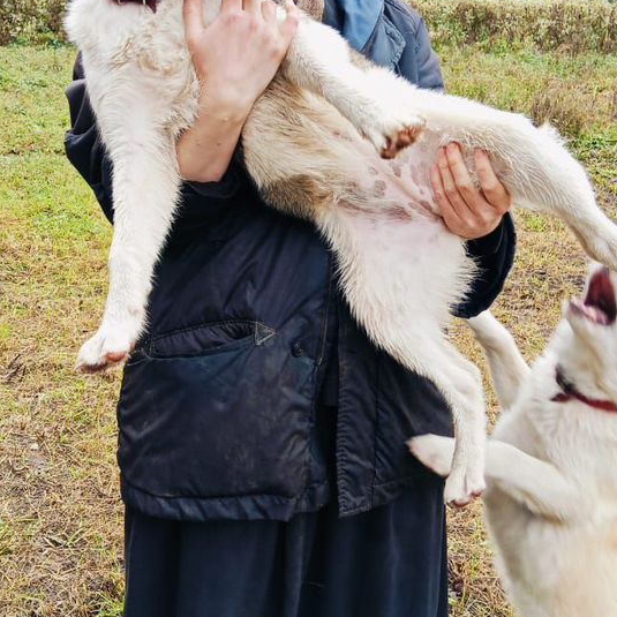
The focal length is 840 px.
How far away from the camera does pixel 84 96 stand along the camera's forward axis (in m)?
2.00

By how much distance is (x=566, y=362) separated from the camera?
2.26 metres

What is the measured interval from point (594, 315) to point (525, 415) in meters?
0.35

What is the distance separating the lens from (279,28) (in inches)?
69.3

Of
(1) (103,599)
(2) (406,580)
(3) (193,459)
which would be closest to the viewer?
(3) (193,459)

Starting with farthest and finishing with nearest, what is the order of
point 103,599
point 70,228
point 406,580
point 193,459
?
point 70,228 > point 103,599 > point 406,580 > point 193,459

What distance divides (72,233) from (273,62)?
495 cm

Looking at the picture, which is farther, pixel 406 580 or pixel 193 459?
pixel 406 580

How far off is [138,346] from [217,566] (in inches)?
18.8

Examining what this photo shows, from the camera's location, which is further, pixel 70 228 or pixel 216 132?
pixel 70 228

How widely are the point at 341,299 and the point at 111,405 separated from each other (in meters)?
2.63

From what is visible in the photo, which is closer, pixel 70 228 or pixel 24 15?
pixel 70 228

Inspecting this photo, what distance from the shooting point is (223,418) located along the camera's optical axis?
5.26 ft

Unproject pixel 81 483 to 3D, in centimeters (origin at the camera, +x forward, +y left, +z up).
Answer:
(357, 98, -76)

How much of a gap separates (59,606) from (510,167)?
2127mm

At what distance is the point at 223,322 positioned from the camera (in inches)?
64.4

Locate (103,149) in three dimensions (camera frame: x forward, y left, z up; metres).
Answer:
(1.93, 0.48, 0.37)

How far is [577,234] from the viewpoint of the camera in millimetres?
1972

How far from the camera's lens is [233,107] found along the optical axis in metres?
1.68

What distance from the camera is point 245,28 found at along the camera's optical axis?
5.70 feet

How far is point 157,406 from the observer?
164cm

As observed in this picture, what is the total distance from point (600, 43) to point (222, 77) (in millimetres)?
13699

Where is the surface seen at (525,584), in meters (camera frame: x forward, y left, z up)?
(2.19, -0.56, -0.71)
